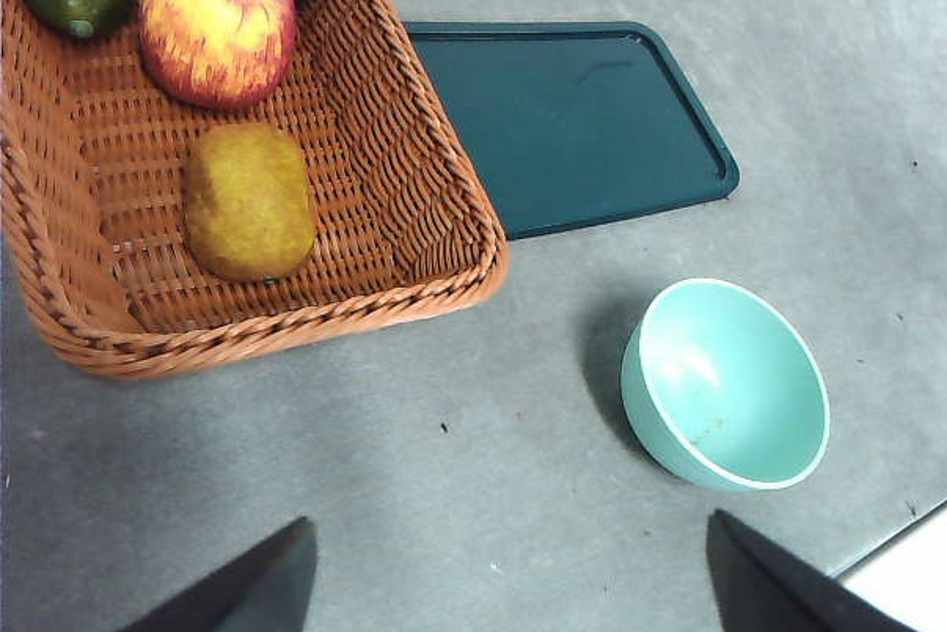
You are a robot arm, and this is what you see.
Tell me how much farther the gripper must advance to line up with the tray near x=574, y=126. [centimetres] 41.1 centimetres in the pointing direction.
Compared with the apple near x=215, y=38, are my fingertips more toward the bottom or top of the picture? The fingertips are nearer the bottom of the picture than the apple near x=215, y=38.
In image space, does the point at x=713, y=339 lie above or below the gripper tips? The point at x=713, y=339 appears above the gripper tips in the image.
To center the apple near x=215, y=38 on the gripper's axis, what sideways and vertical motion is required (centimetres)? Go 13.4 centimetres to the left and 9.4 centimetres up.
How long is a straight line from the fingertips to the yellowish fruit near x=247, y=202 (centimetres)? Close to 23.3 centimetres.
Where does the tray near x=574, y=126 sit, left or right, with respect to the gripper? Right!
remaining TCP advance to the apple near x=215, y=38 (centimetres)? 24.5 centimetres ahead.
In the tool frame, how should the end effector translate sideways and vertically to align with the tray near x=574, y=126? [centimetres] Aligning the claw with the tray near x=574, y=126 in gripper coordinates takes 4.0 centimetres to the right and 5.1 centimetres up.
